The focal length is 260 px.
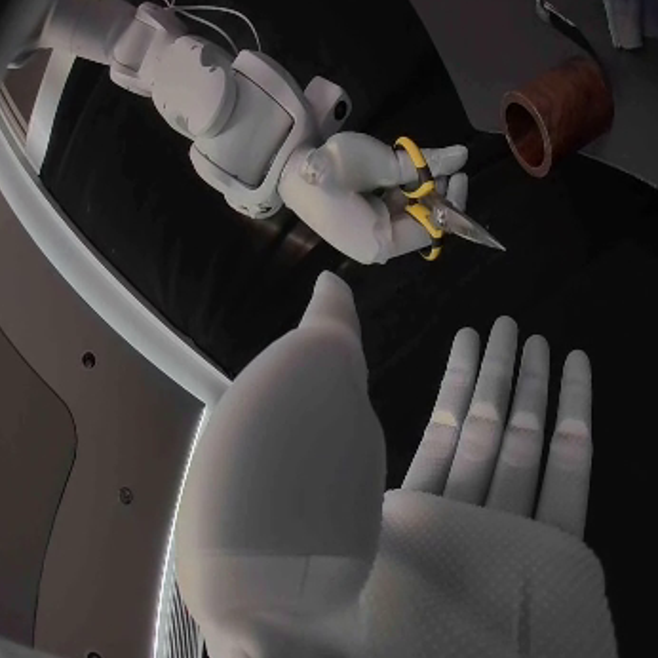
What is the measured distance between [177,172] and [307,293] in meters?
0.816

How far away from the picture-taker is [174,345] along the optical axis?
4.781 feet

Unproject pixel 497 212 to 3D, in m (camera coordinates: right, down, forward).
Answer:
(0.576, -0.355, 0.756)

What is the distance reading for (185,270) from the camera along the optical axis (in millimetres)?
1304

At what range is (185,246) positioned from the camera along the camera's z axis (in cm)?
123.0

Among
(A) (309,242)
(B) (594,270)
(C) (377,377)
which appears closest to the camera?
(B) (594,270)

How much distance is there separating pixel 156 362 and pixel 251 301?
624 millimetres

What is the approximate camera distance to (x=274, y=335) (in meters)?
1.473

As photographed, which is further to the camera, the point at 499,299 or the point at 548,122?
the point at 499,299

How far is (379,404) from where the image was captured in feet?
2.544

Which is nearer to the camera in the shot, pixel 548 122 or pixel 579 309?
pixel 548 122

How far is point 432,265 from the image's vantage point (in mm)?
883

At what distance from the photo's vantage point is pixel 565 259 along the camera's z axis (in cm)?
49.3

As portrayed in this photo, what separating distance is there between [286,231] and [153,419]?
103.3 centimetres

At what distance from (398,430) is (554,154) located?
62.7 cm

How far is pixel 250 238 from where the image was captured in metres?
1.240

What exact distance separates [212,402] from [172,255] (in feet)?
2.340

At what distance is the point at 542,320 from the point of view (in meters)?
0.485

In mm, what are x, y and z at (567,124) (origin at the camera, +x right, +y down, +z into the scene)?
(218, -174, 153)

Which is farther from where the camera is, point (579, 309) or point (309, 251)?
point (309, 251)

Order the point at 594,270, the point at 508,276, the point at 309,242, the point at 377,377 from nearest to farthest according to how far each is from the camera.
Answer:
the point at 594,270
the point at 508,276
the point at 377,377
the point at 309,242

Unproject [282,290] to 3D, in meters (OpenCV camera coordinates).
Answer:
(-0.253, -0.170, 1.400)

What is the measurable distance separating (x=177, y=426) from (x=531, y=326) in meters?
1.606
